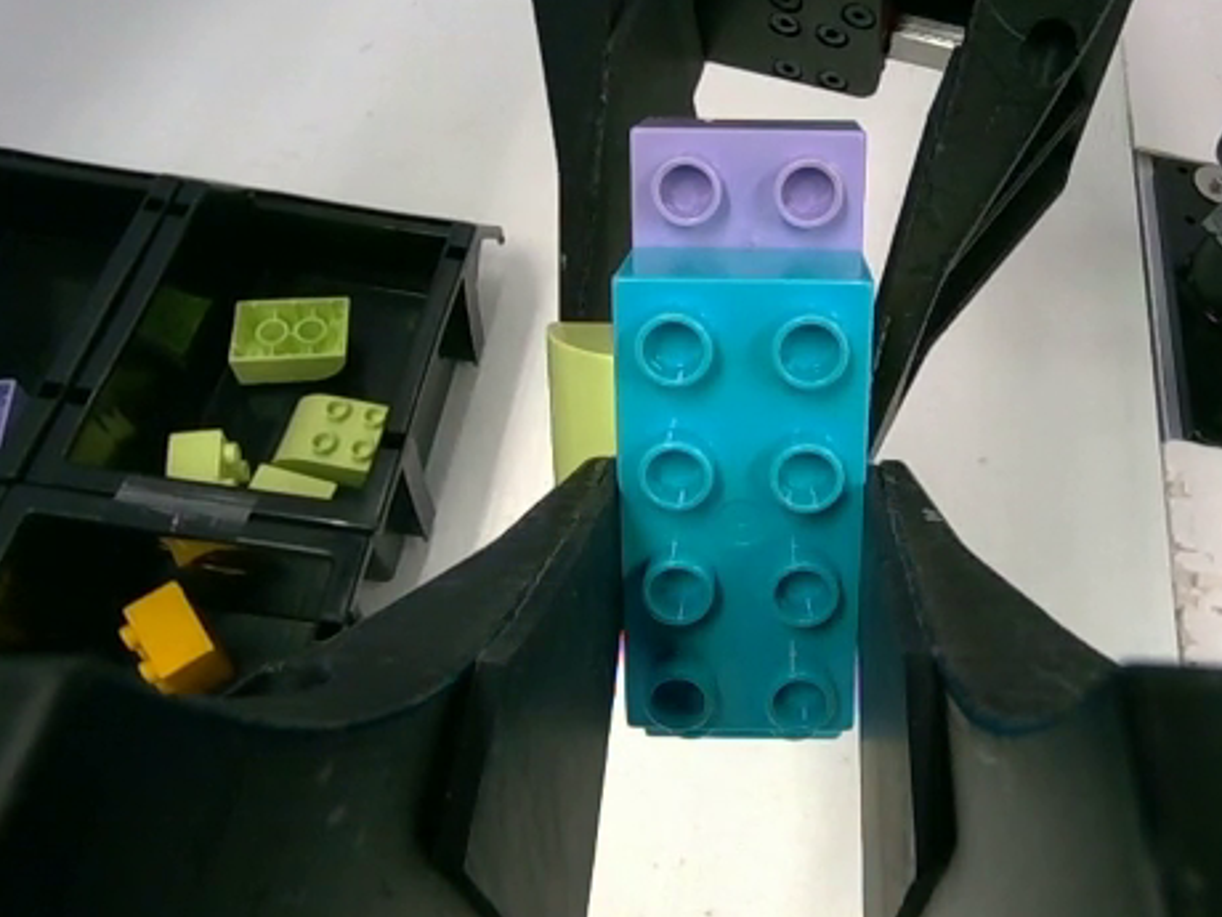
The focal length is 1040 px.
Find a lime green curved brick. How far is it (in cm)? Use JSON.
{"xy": [285, 341], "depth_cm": 45.2}
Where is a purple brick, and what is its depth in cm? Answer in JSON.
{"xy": [710, 182], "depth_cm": 13.6}
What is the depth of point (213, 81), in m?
0.553
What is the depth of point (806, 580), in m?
0.133
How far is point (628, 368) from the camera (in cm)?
12.6
